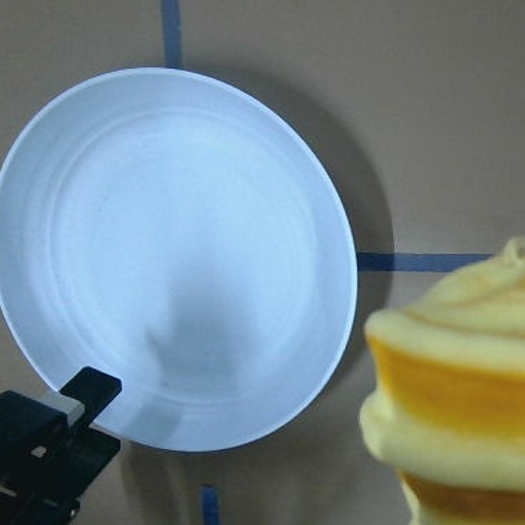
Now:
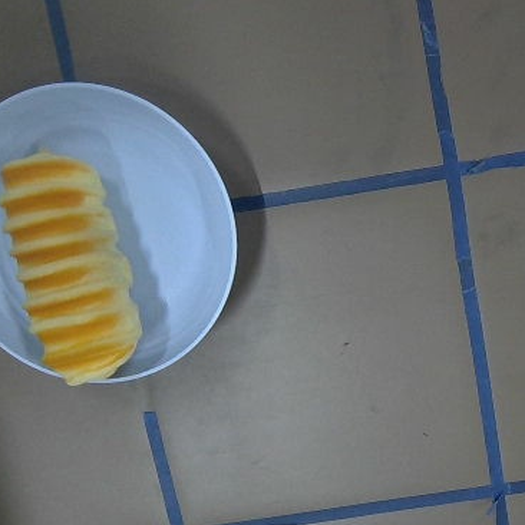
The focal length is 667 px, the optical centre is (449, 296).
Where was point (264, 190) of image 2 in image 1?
[398, 249]
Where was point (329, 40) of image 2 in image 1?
[517, 71]
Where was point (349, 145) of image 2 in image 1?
[516, 210]
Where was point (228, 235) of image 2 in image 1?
[346, 299]
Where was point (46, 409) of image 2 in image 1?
hidden
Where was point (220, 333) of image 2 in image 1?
[309, 410]
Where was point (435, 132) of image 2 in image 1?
out of view
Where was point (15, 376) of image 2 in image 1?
hidden
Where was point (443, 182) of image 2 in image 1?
out of view
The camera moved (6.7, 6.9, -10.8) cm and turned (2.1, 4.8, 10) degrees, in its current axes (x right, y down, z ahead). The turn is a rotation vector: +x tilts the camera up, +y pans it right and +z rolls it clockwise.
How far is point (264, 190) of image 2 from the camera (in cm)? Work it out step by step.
Same point in image 1: (398, 249)
Lens distortion: small
With the camera's turn undone = (398, 249) rotated by (-2.1, -4.8, -10) degrees = (336, 288)
Shift in y = 288 - 190 = 98 px
Pixels from centre = 288 - 296 = -8 px
Depth = (focal length * move down - pixels from centre * move ahead) / shift = (667 * 6.9 - (-8) * (-10.8)) / 98 = (4602.3 - 86.4) / 98 = 4515.9 / 98 = 46.1 cm
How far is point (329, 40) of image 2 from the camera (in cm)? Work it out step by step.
Same point in image 1: (517, 71)
Lens distortion: small
With the camera's turn undone = (517, 71) rotated by (-2.1, -4.8, -10) degrees = (423, 95)
Shift in x = 423 - 329 = 94 px
Pixels from centre = 423 - 449 = -26 px
Depth = (focal length * move right - pixels from centre * move ahead) / shift = (667 * 6.7 - (-26) * (-10.8)) / 94 = (4468.9 - 280.8) / 94 = 4188.1 / 94 = 44.6 cm
